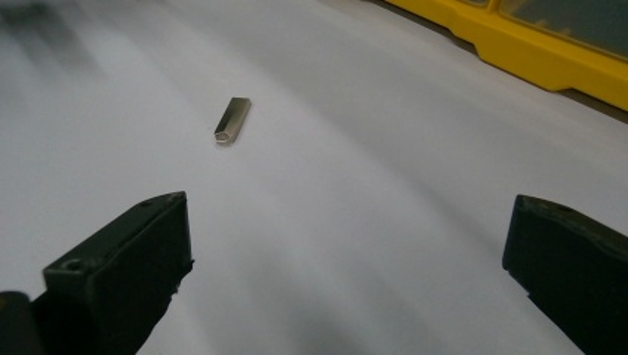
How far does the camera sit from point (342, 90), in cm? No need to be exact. That's 21 centimetres.
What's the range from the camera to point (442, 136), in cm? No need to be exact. Point (442, 136) sits about 18 centimetres away.
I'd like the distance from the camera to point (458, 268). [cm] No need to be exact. I'd estimate 14 centimetres.
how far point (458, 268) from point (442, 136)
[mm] Roughly 77 millimetres in a straight line.
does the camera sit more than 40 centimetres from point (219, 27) no
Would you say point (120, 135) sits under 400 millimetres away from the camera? yes
